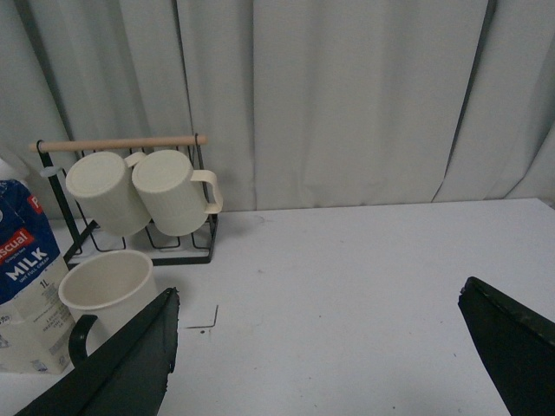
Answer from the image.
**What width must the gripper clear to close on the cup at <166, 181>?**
about 0.096 meters

